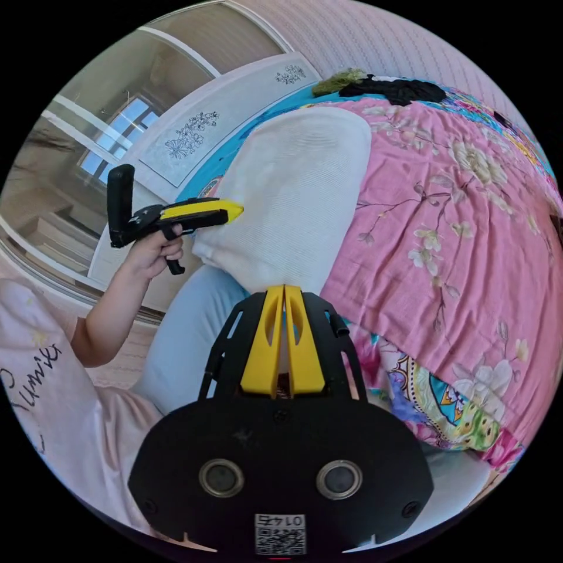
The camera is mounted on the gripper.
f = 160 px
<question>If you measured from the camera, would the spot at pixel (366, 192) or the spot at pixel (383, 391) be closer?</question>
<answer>The spot at pixel (383, 391).</answer>
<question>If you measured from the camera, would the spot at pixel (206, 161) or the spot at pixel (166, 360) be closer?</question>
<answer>The spot at pixel (166, 360).</answer>
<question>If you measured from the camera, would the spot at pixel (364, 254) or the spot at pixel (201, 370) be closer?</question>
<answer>The spot at pixel (364, 254).</answer>
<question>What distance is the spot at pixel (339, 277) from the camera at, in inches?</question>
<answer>8.0 inches.</answer>
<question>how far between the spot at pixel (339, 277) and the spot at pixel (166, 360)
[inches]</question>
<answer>12.0 inches.</answer>
